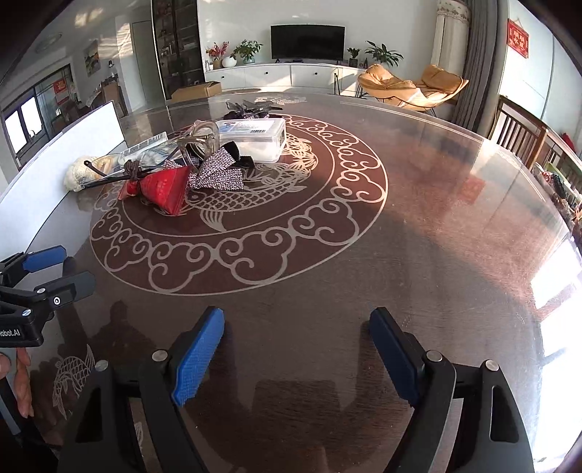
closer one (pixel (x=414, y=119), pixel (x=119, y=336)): pixel (x=119, y=336)
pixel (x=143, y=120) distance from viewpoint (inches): 16.5
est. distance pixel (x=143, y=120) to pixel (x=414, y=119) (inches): 26.0
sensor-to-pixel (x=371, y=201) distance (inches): 7.3
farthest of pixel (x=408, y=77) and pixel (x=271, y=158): pixel (x=408, y=77)
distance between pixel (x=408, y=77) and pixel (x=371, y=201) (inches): 114.7
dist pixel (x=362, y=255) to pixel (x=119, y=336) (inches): 7.1
